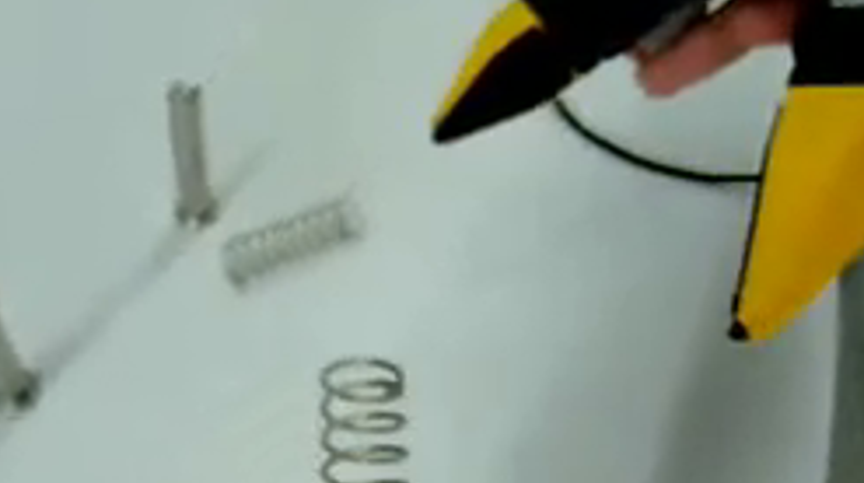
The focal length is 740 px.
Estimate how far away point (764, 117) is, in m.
0.357
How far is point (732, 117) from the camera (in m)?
0.353
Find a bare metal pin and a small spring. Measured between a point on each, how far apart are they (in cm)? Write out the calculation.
Bare metal pin: at (15, 386), depth: about 20.6 cm
Small spring: at (320, 229), depth: about 26.6 cm
Offset across the image: about 10.3 cm
Depth offset = 26.6 - 20.6 = 6.0 cm
Total distance = sqrt(offset across the image^2 + depth offset^2) = sqrt(10.3^2 + 6.0^2) = 11.9 cm
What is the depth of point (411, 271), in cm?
26.6
